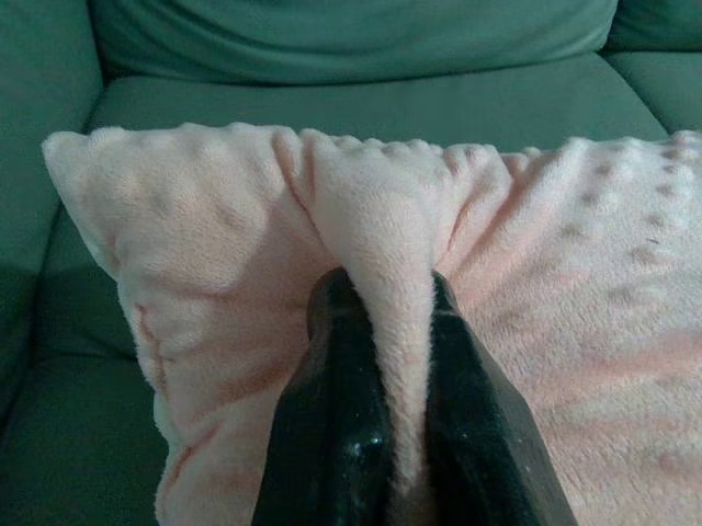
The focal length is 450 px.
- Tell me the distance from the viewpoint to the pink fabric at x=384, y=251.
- 73 millimeters
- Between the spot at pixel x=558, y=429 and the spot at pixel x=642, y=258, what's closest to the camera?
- The spot at pixel x=558, y=429
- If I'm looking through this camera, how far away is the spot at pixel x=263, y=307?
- 108 millimeters
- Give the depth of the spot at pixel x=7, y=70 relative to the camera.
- 299 millimeters
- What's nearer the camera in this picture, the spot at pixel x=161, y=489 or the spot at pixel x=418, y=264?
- The spot at pixel x=418, y=264
